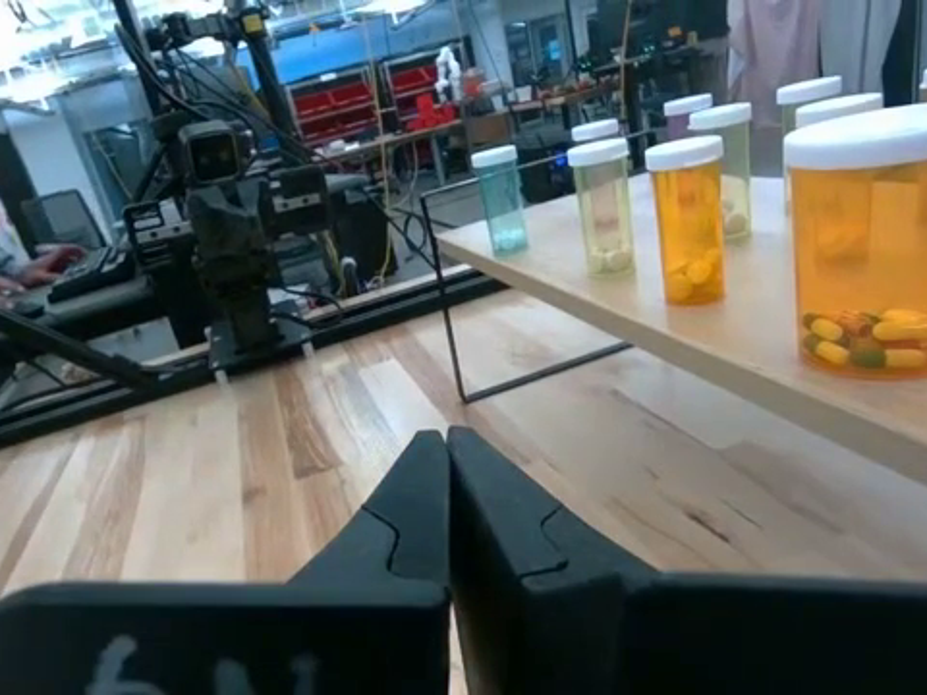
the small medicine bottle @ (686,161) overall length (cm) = 6.4
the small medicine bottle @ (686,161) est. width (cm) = 2.4
